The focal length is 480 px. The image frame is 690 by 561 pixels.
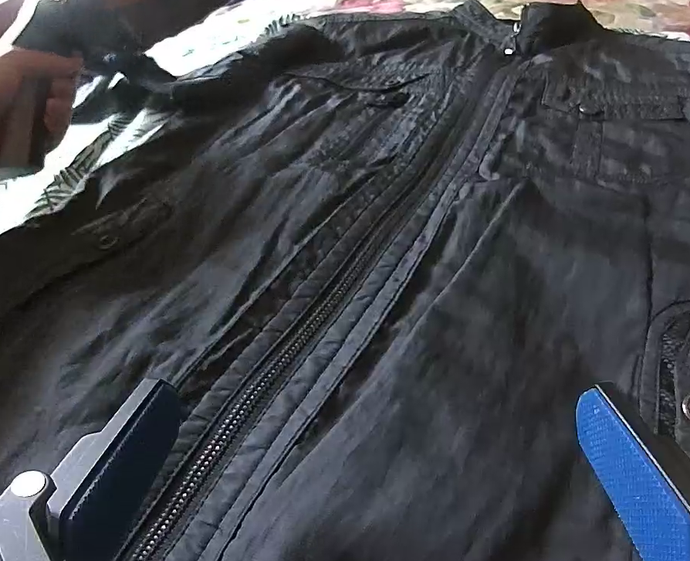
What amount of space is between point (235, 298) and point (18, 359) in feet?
0.38

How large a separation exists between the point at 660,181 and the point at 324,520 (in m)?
0.24

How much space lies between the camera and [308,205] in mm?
255

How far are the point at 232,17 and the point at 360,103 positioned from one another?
631 millimetres

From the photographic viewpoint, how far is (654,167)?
0.23 metres

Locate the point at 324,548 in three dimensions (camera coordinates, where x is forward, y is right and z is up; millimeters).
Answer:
(107, -6, -68)

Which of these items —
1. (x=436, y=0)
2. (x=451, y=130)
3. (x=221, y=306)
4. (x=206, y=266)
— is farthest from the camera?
(x=436, y=0)

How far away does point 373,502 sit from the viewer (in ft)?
0.39

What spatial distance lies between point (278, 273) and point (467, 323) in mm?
88

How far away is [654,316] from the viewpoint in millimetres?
164

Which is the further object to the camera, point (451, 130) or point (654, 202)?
point (451, 130)

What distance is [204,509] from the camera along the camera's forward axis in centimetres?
13.3

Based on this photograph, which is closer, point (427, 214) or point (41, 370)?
point (41, 370)

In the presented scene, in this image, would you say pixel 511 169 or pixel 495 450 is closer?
pixel 495 450

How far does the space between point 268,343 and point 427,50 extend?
0.36 metres

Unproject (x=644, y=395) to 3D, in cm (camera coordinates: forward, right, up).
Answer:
(14.0, 10.4, -4.3)

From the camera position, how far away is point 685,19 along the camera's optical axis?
471 mm

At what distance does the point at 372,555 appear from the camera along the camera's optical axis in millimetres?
105

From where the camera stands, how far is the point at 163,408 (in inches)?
4.00

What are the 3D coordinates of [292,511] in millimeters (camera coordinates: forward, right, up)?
(119, -15, -63)

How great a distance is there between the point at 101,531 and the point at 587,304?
0.600 feet

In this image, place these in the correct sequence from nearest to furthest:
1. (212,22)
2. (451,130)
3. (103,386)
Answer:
(103,386)
(451,130)
(212,22)

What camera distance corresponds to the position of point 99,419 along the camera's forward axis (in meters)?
0.15
